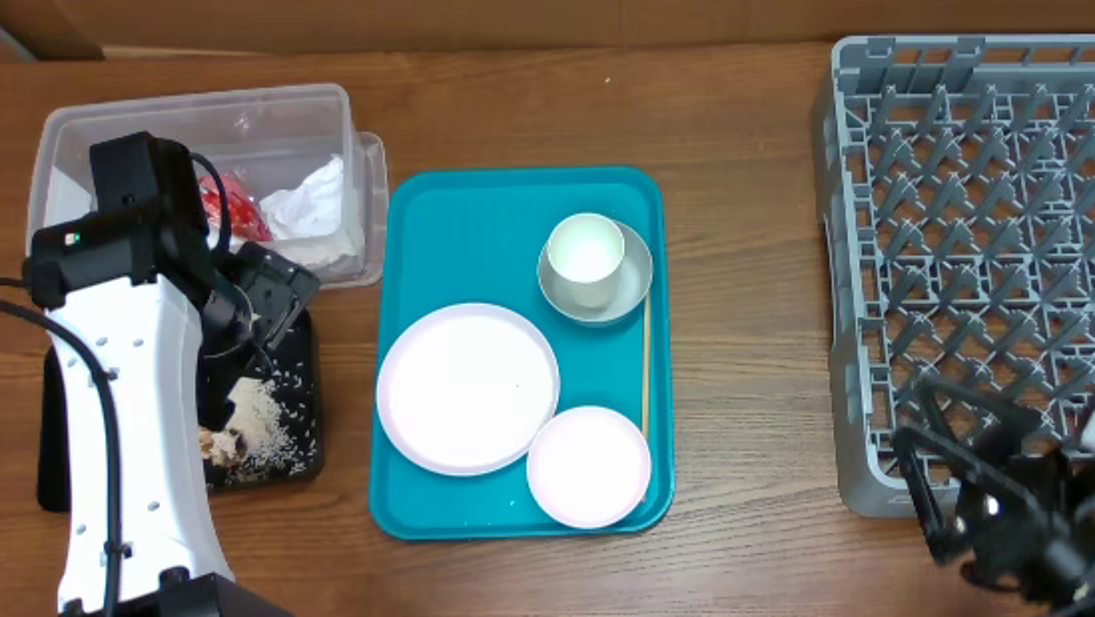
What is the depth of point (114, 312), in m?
0.473
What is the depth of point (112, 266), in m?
0.486
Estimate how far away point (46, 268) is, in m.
0.487
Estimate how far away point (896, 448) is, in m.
0.512
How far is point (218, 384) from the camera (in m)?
0.664
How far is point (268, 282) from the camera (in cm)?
68.4
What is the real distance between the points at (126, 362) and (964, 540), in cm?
44.7
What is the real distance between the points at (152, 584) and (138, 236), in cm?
19.7
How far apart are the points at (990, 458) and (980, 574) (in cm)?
10.5
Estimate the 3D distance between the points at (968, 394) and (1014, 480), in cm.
10.9
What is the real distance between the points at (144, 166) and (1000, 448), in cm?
57.0
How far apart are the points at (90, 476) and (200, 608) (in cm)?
9.5
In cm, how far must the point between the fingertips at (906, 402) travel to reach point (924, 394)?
4.8
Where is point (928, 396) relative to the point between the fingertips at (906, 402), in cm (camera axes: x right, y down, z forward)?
2.6, -0.2, 4.1
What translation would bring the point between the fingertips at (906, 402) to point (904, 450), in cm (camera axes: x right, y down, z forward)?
-1.4, 2.5, -4.5
